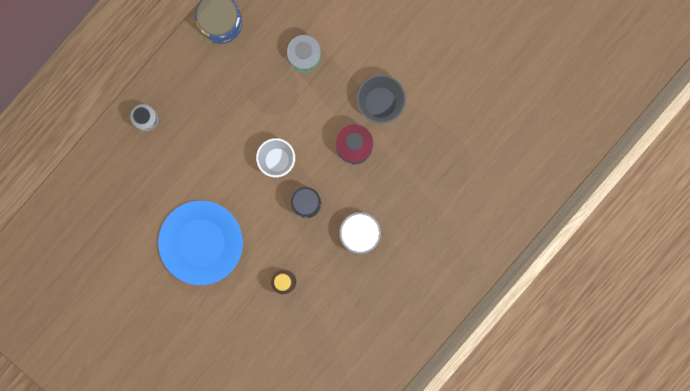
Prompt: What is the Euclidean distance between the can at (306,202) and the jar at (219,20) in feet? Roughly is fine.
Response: 1 foot.

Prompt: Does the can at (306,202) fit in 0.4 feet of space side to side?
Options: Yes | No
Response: Yes

